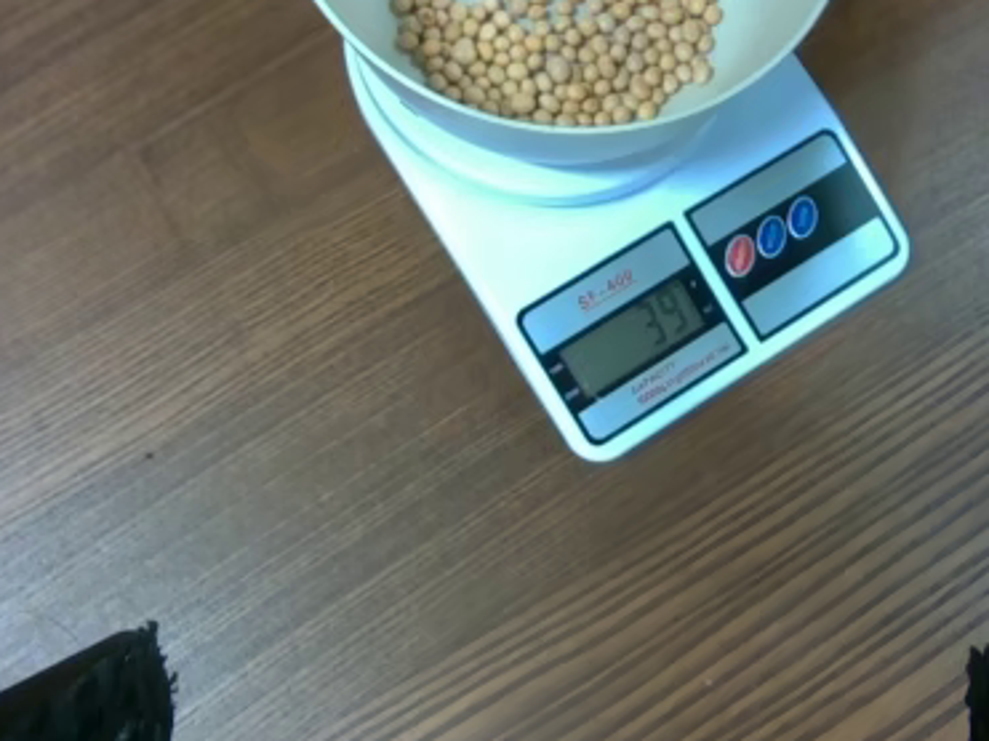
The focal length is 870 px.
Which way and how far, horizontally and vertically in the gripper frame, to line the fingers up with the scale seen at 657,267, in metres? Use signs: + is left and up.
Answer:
-0.025, -0.030
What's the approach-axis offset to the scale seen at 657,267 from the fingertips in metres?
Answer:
0.229
